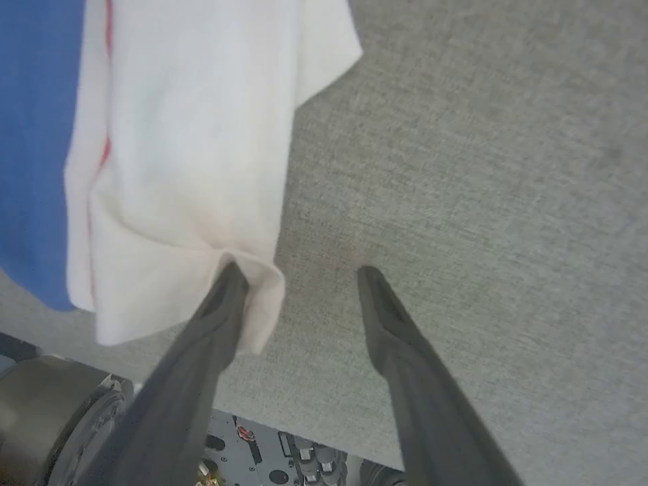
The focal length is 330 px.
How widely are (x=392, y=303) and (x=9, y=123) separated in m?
0.124

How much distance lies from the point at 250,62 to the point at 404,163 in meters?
0.050

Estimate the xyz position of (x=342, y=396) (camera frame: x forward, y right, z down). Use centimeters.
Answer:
(13.1, 0.7, 6.0)

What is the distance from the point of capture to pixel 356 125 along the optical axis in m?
0.094

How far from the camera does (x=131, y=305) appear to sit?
90 millimetres

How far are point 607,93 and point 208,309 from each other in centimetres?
11.4

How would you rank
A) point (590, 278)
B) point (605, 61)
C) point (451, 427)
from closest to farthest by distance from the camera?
1. point (451, 427)
2. point (605, 61)
3. point (590, 278)

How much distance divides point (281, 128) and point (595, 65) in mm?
79

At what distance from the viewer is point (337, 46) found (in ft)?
0.282

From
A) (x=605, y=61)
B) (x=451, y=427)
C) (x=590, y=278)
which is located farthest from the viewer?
(x=590, y=278)

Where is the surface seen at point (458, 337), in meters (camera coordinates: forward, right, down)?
(0.118, 0.045, 0.032)

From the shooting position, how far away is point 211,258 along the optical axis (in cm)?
9.6

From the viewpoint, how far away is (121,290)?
0.088 metres

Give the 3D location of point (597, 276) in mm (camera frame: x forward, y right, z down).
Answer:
(106, 81, 10)

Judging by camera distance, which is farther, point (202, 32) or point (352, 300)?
point (352, 300)

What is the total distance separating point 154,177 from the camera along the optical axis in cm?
8.7

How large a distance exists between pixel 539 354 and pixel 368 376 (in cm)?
5.7

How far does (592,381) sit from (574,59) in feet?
0.339

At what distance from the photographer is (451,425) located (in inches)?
2.53

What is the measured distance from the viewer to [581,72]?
0.086 metres

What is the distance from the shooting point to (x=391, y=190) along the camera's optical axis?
0.328 feet

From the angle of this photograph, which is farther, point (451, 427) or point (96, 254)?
point (96, 254)

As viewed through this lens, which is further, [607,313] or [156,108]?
[607,313]
